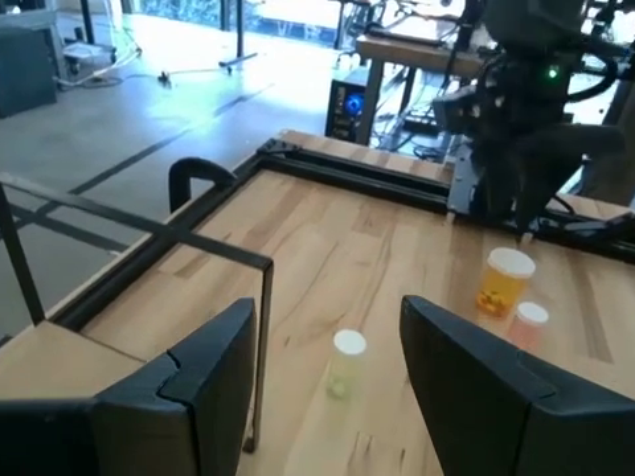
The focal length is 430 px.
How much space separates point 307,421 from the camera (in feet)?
1.146

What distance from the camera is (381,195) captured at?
0.676 m

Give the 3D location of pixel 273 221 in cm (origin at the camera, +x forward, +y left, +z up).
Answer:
(58.8, 6.2, 2.3)

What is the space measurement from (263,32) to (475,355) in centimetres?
504.1

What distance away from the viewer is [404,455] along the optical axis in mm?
337

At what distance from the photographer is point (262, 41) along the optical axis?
4605 mm

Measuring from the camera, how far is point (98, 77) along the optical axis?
3564mm

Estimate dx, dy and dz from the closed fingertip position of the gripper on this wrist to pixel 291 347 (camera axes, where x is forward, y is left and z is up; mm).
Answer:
(301, 28, -85)

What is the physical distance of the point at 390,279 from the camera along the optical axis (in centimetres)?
51.5

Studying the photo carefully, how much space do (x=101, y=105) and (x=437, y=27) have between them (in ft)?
7.958

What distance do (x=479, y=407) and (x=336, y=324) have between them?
0.378 metres

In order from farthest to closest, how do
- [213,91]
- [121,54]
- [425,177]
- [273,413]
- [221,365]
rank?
1. [121,54]
2. [213,91]
3. [425,177]
4. [273,413]
5. [221,365]

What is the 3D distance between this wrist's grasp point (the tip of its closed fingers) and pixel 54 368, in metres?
0.287

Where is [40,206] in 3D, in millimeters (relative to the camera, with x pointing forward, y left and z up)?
(1986, 1350, 152)

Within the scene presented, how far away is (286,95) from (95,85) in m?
1.596

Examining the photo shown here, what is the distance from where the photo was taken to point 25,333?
1.061ft

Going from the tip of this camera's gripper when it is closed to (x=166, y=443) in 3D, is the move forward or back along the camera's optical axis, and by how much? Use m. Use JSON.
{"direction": "back", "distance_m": 0.060}

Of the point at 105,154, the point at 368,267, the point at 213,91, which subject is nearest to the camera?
the point at 368,267

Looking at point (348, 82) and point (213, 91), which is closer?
point (348, 82)

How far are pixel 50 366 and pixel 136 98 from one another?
3448 mm

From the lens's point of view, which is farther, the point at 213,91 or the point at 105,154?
the point at 213,91

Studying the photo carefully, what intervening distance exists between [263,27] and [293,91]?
50.86 inches

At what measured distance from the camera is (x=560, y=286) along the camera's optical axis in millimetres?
547

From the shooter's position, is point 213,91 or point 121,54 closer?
point 213,91

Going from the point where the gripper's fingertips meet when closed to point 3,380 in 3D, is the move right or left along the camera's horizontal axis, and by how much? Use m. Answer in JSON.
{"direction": "left", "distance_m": 0.228}

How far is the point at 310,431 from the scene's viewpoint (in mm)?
342

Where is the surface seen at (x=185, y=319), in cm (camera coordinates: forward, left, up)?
(42.1, 13.3, -8.2)
